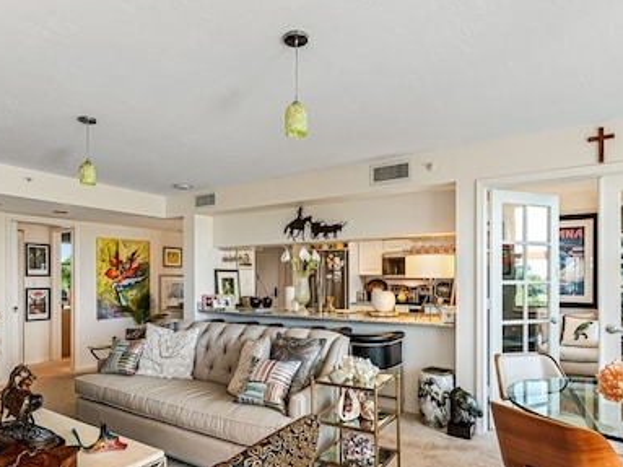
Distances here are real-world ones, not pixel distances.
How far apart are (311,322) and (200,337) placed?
1474 mm

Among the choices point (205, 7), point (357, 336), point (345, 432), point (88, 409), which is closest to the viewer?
point (205, 7)

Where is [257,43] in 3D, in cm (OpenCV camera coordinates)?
(-27, -92, 224)

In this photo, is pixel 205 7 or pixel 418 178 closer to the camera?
pixel 205 7

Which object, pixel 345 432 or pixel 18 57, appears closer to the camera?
pixel 18 57

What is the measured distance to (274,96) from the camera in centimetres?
289

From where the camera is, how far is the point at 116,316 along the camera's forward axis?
6712 mm

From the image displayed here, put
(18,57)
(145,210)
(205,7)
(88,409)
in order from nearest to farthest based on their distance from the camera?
1. (205,7)
2. (18,57)
3. (88,409)
4. (145,210)

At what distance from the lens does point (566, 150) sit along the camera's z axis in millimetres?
3600

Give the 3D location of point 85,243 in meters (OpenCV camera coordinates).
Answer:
(-3.39, 0.16, 6.40)

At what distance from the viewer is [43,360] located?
6.61m

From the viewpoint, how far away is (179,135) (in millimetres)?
3610

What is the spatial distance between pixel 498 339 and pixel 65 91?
3.82 meters

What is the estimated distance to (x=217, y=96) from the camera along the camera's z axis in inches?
113

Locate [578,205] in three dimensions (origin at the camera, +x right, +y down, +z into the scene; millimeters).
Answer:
(3360, -316, 5794)

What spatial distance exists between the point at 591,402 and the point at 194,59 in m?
2.76

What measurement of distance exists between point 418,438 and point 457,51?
9.62 ft

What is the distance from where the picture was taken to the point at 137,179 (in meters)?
5.07

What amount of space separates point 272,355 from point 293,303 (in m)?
2.09

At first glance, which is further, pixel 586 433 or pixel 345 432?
pixel 345 432

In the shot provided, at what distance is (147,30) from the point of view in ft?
6.94

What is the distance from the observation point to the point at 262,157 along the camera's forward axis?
4.28 meters

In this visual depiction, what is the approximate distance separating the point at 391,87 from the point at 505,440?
80.7 inches
